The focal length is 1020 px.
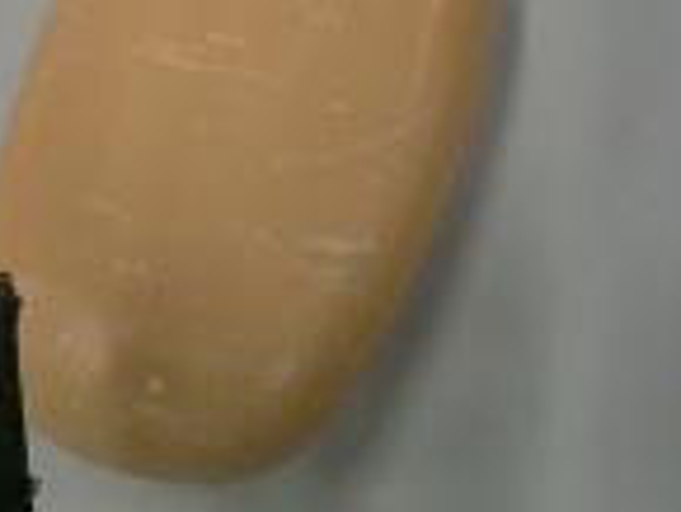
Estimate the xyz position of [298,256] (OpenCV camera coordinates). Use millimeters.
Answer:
(-5, 0, 127)

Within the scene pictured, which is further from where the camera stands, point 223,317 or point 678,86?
point 678,86

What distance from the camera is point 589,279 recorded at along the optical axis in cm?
14.9

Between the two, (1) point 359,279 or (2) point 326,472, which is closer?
(1) point 359,279

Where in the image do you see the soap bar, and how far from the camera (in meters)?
(246, 119), 0.129 meters

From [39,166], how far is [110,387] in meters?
0.031

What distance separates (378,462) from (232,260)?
1.63 inches

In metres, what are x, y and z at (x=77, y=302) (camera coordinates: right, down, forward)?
(-0.033, 0.006, 0.128)

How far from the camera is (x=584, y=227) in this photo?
15.0 cm

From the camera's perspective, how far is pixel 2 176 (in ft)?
0.447

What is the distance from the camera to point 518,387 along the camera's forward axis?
149mm

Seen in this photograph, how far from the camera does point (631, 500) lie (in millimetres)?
146

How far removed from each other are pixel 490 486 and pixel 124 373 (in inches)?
2.21

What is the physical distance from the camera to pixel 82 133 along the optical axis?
131 mm

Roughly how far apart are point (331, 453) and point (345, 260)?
0.036m

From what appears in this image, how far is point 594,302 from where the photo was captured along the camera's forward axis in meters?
0.149

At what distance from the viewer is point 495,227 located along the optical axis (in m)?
0.151
